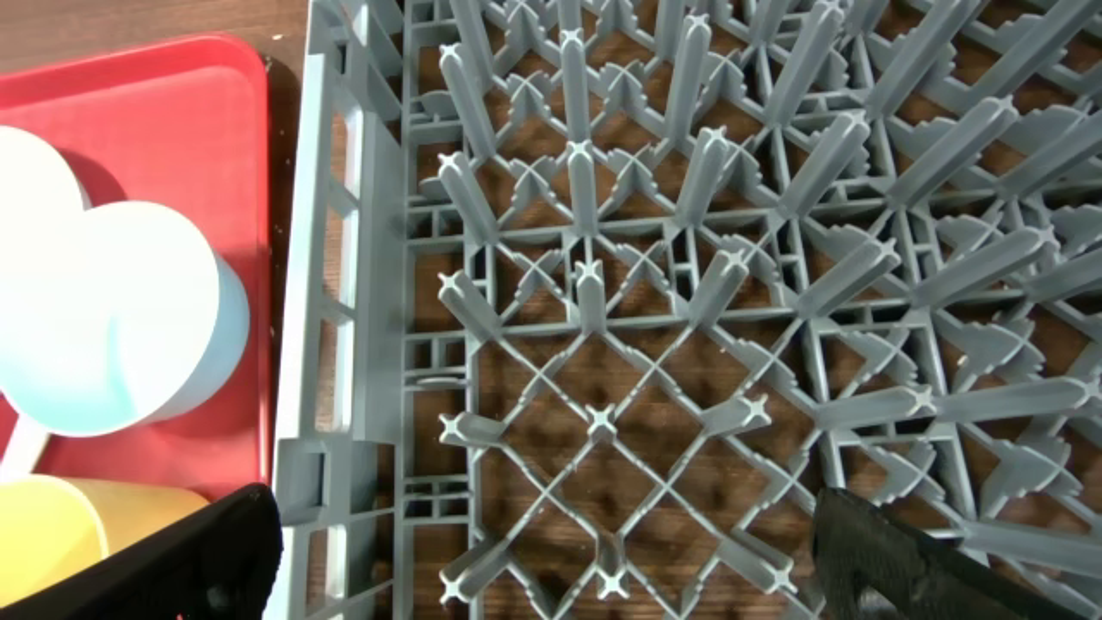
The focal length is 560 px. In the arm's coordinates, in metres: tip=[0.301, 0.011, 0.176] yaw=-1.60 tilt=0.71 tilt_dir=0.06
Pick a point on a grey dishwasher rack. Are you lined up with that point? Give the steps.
Grey dishwasher rack: at (691, 259)
Where the gripper would land if it went straight down: (577, 483)
Error right in the image ≈ 0.059 m
Error up in the image ≈ 0.109 m
Image right, in the arm's axes = (cos(yaw), sin(yaw)) = (cos(-1.60), sin(-1.60)) = (-0.029, -1.000)
Image up, in the arm's axes = (-sin(yaw), cos(yaw)) = (1.000, -0.029)
Move = error right × image right + error up × image up = 0.059 × (-0.029, -1.000) + 0.109 × (1.000, -0.029) = (0.107, -0.062) m
Goal = tip + move = (0.301, 0.011) + (0.107, -0.062) = (0.408, -0.051) m
Distance to move = √(0.107² + (-0.062)²) = 0.124 m
Lined up (within 0.02 m)? 0.124 ≥ 0.02, so no
